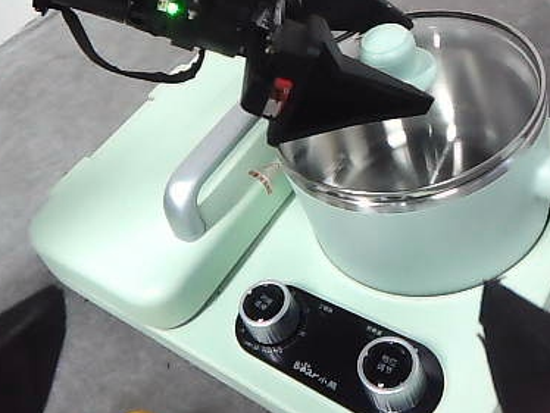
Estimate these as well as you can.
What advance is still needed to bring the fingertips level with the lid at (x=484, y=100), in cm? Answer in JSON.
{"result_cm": 27.9}
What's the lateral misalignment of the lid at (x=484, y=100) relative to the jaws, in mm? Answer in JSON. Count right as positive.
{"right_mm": 128}
